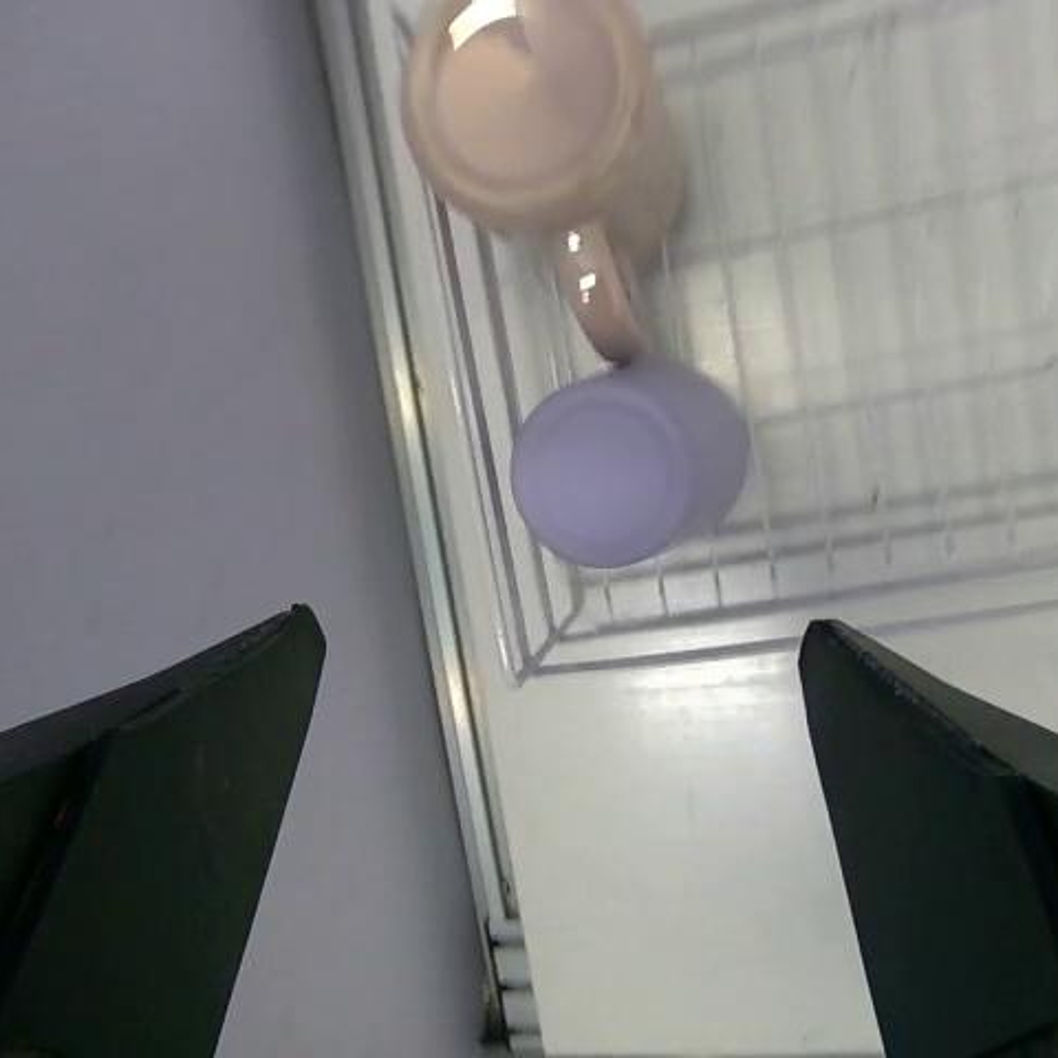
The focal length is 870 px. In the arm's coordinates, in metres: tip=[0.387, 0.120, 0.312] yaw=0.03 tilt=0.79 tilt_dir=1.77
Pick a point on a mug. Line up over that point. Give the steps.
Mug: at (631, 457)
Spot straight below the gripper: (646, 547)
Gap right in the picture ≈ -0.005 m
Gap up in the picture ≈ 0.029 m
Picture right, in the arm's axes = (cos(yaw), sin(yaw)) = (cos(0.03), sin(0.03)) = (1.000, 0.030)
Picture up, in the arm's axes = (-sin(yaw), cos(yaw)) = (-0.030, 1.000)
Move = gap right · picture right + gap up · picture up = -0.005 · (1.000, 0.030) + 0.029 · (-0.030, 1.000) = (-0.006, 0.029) m
Target = tip + move = (0.387, 0.120) + (-0.006, 0.029) = (0.381, 0.149) m
Length of the move = √((-0.006)² + 0.029²) = 0.030 m
Lined up before moving (within 0.02 m)? 0.030 ≥ 0.02, so no
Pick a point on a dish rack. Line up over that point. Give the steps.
Dish rack: at (979, 258)
Spot straight below the gripper: (646, 547)
Gap right in the picture ≈ 0.137 m
Gap up in the picture ≈ 0.122 m
Picture right, in the arm's axes = (cos(yaw), sin(yaw)) = (cos(0.03), sin(0.03)) = (1.000, 0.030)
Picture up, in the arm's axes = (-sin(yaw), cos(yaw)) = (-0.030, 1.000)
Move = gap right · picture right + gap up · picture up = 0.137 · (1.000, 0.030) + 0.122 · (-0.030, 1.000) = (0.133, 0.126) m
Target = tip + move = (0.387, 0.120) + (0.133, 0.126) = (0.520, 0.246) m
Length of the move = √(0.133² + 0.126²) = 0.183 m
Lined up before moving (within 0.02 m)? 0.183 ≥ 0.02, so no
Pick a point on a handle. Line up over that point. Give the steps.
Handle: at (591, 270)
Spot straight below the gripper: (646, 547)
Gap right in the picture ≈ -0.024 m
Gap up in the picture ≈ 0.094 m
Picture right, in the arm's axes = (cos(yaw), sin(yaw)) = (cos(0.03), sin(0.03)) = (1.000, 0.030)
Picture up, in the arm's axes = (-sin(yaw), cos(yaw)) = (-0.030, 1.000)
Move = gap right · picture right + gap up · picture up = -0.024 · (1.000, 0.030) + 0.094 · (-0.030, 1.000) = (-0.027, 0.093) m
Target = tip + move = (0.387, 0.120) + (-0.027, 0.093) = (0.360, 0.213) m
Length of the move = √((-0.027)² + 0.093²) = 0.097 m
Lined up before moving (within 0.02 m)? 0.097 ≥ 0.02, so no
